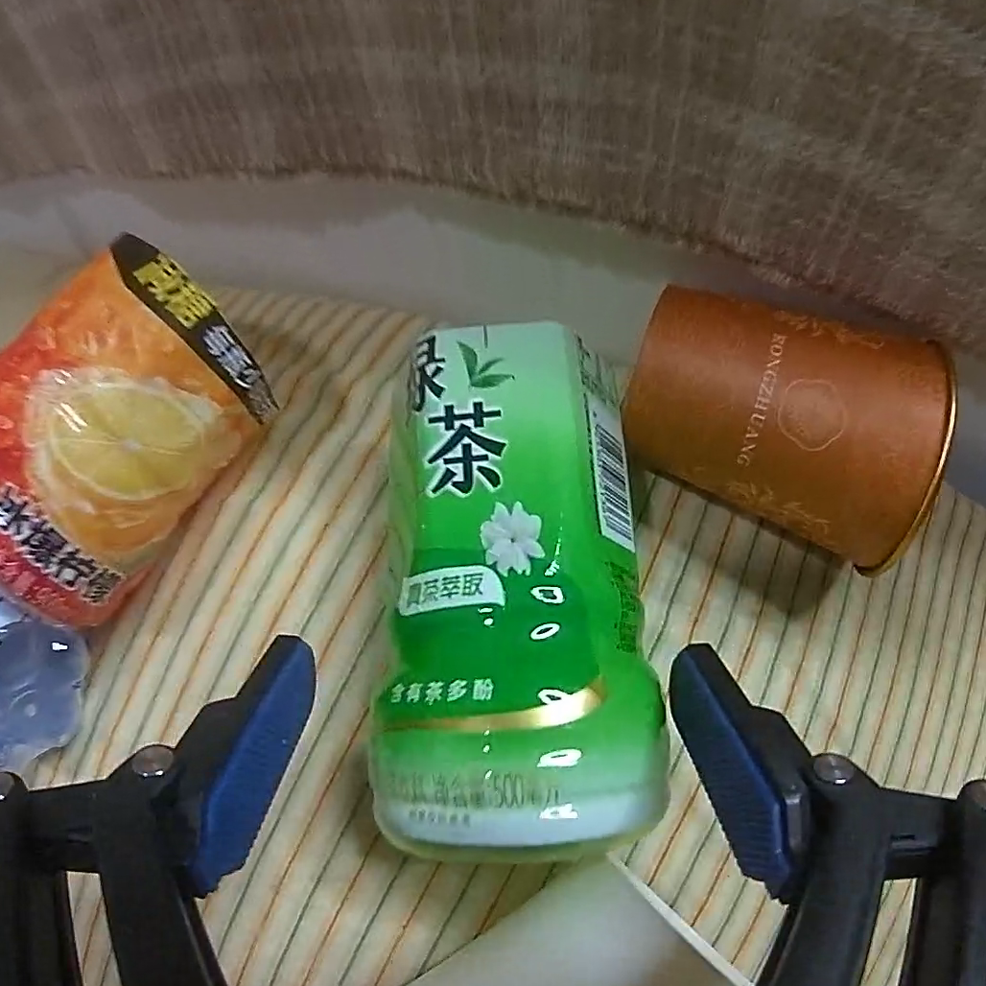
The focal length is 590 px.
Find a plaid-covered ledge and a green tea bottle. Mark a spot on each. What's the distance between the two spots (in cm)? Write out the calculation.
Plaid-covered ledge: pixel (578, 61), depth ≈ 10.6 cm
Green tea bottle: pixel (511, 579), depth ≈ 11.1 cm
Difference in the image plane ≈ 11.4 cm
Depth difference = 11.1 - 10.6 = 0.5 cm
Distance = √(difference in the image plane² + depth difference²) = √(11.4² + 0.5²) = 11.4 cm
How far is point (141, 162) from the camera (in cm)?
17.3
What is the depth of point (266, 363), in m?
0.207
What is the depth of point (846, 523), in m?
0.133
